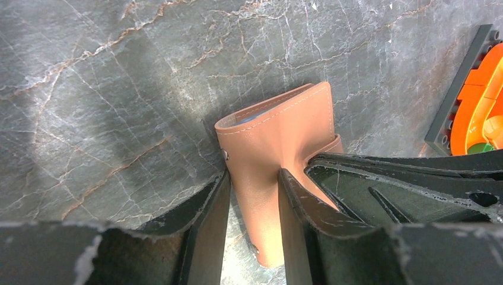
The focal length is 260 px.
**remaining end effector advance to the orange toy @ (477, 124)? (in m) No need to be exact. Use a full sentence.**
The orange toy @ (477, 124) lies ahead of the gripper tips, along the gripper axis, by 0.09 metres.

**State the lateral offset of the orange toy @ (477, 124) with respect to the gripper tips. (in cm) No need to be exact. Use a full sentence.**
Compared with the fingertips, the orange toy @ (477, 124) sits off to the side by 22 centimetres right.

